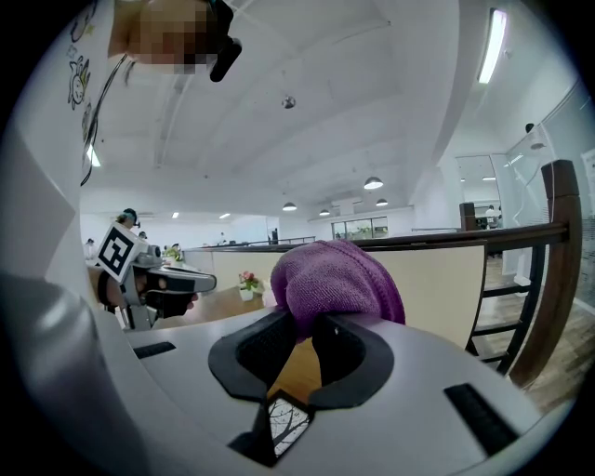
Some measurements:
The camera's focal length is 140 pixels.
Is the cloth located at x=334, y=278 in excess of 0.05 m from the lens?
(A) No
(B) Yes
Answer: B
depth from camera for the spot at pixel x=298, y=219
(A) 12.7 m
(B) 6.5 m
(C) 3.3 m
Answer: B
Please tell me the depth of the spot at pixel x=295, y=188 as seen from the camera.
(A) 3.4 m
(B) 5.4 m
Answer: B
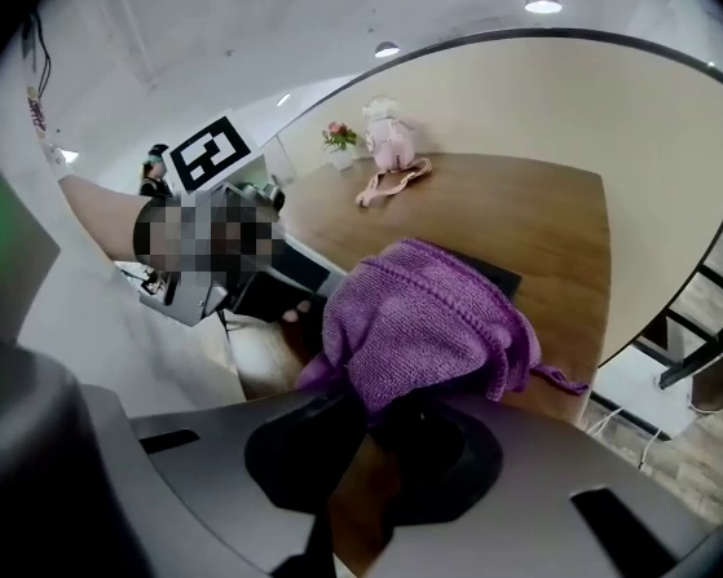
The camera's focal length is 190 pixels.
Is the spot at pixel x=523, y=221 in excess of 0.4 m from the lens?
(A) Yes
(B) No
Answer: B
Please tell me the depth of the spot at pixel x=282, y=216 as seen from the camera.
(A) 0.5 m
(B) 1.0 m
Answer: A
